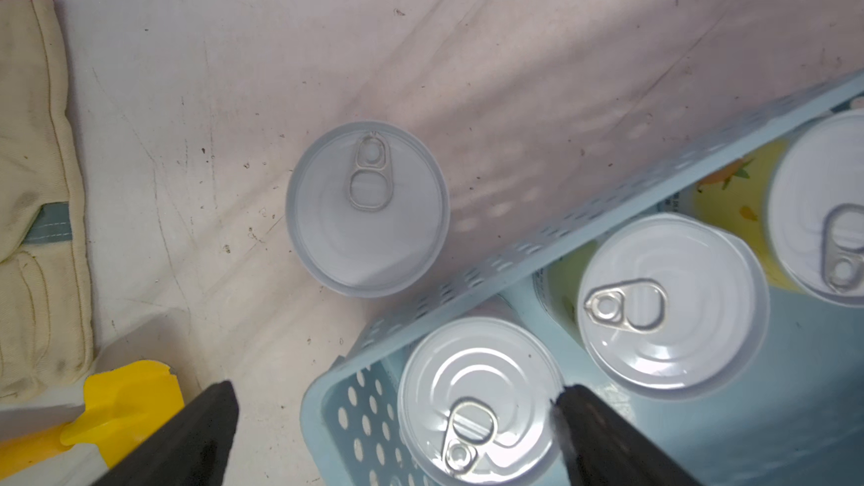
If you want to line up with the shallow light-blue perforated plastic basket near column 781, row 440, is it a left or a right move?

Right

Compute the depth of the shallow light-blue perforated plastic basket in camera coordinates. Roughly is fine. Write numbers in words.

Twenty centimetres

